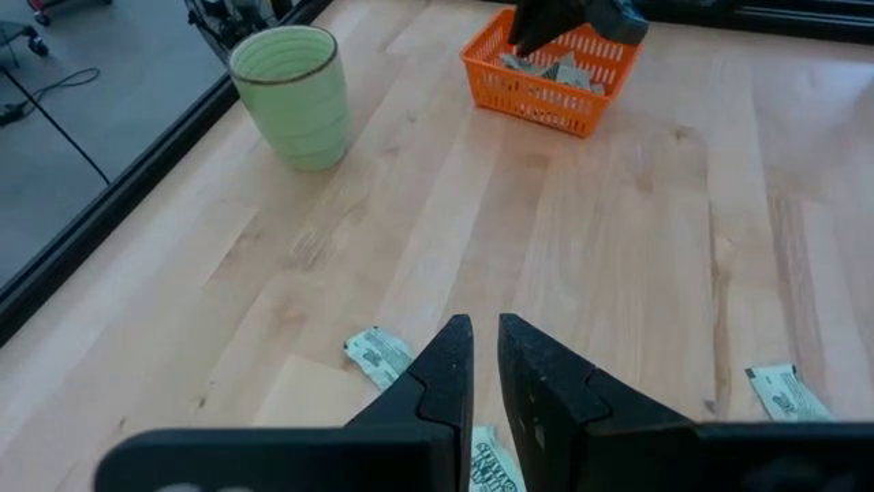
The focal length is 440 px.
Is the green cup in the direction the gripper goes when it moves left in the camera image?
yes
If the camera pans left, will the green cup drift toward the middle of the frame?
yes
